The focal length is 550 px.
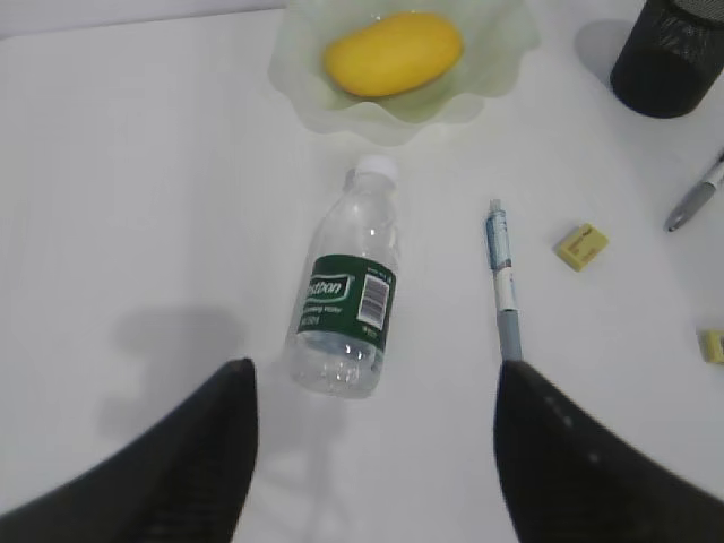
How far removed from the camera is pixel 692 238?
421mm

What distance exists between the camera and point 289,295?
404 millimetres

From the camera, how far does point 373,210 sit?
1.285 ft

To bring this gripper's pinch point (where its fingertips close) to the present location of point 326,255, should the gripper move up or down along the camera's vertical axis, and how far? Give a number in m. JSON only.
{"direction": "up", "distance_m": 0.029}

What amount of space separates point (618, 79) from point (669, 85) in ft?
0.148

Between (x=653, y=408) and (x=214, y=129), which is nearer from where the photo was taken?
(x=653, y=408)

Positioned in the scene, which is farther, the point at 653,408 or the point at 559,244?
the point at 559,244

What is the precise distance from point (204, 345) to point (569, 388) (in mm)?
249

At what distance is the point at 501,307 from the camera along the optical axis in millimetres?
391

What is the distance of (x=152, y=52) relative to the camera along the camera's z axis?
52.7cm

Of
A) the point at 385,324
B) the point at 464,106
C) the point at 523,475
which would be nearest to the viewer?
the point at 523,475

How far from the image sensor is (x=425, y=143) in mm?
469

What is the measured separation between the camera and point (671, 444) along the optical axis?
0.352 m

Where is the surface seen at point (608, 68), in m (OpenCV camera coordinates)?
(0.221, -0.164, 0.505)

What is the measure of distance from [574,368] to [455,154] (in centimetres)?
19.3

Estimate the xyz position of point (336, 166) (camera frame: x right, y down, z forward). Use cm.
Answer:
(-2.1, -7.0, 45.9)

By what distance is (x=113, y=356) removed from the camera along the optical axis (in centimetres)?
38.5

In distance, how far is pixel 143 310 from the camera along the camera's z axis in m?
0.401

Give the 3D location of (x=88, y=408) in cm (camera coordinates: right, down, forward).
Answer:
(-17.9, 10.4, 36.9)

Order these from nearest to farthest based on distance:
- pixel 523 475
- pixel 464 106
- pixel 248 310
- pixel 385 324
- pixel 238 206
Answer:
pixel 523 475, pixel 385 324, pixel 248 310, pixel 238 206, pixel 464 106

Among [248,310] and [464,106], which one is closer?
[248,310]

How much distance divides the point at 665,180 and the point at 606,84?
107 mm

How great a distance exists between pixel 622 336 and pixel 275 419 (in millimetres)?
242

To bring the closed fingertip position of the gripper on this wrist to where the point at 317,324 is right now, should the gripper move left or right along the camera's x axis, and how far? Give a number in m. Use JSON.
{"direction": "left", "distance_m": 0.030}

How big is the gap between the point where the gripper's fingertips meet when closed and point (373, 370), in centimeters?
22.7

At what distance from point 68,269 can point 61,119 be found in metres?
0.153

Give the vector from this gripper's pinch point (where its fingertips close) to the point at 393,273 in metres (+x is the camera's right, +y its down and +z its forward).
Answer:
(0.018, -0.017, 0.250)
